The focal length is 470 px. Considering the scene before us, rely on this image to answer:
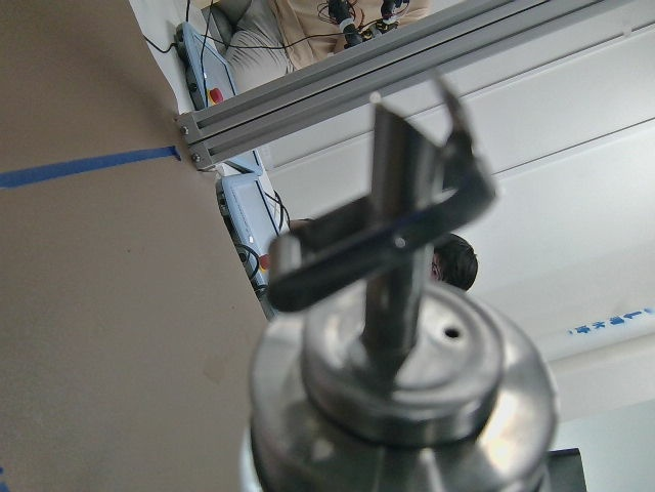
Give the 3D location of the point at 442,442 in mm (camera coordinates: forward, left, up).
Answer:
(137, -33, -57)

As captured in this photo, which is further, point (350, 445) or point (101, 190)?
point (101, 190)

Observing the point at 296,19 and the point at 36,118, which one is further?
the point at 296,19

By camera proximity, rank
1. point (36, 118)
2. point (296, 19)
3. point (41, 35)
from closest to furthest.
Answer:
point (36, 118), point (41, 35), point (296, 19)

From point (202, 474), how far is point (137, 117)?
0.336 metres

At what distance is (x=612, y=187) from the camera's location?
7.921 feet

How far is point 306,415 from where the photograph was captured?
5.82 inches

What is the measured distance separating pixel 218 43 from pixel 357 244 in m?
1.467

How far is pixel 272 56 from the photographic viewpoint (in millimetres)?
1449

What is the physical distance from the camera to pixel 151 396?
353 mm

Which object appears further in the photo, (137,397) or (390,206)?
(137,397)

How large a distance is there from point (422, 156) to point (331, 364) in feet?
0.228

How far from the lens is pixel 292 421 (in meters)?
0.147

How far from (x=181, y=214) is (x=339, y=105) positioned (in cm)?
20.7

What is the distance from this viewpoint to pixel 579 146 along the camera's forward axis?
2373mm

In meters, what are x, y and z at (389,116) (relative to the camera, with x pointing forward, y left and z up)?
(0.129, -0.017, 0.035)

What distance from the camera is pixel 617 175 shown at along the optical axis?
239.5 centimetres

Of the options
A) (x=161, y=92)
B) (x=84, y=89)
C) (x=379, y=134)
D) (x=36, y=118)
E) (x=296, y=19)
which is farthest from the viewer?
(x=296, y=19)

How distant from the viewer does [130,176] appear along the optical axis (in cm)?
42.4

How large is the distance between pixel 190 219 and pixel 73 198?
172 millimetres

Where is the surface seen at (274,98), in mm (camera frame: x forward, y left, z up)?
(524, 60, 161)

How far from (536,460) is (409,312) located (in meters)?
0.054

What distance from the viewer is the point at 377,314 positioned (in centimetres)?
14.9
